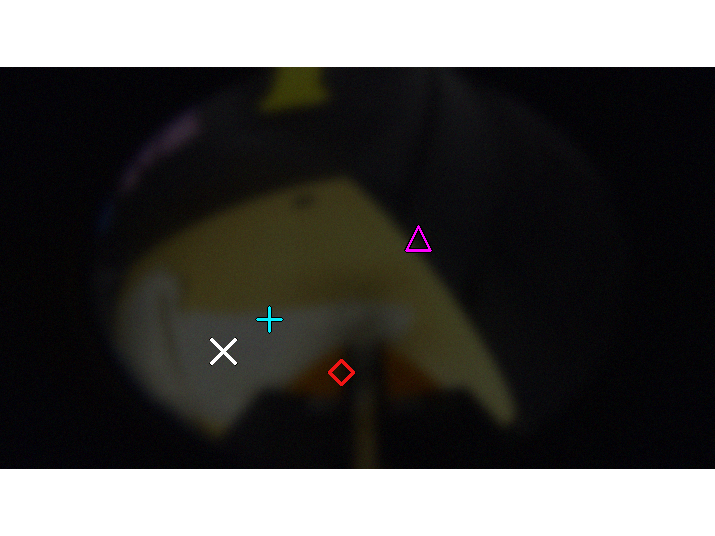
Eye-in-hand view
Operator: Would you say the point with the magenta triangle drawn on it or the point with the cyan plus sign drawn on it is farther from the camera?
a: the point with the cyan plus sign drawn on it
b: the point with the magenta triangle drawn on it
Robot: b
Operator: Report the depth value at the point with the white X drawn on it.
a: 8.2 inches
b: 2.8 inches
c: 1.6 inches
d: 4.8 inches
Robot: d
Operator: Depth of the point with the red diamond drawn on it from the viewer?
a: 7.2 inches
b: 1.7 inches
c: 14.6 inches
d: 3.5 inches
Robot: d
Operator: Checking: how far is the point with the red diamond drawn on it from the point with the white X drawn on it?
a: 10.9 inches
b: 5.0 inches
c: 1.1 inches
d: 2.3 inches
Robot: b
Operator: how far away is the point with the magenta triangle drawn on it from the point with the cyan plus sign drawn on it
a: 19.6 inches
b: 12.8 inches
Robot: a
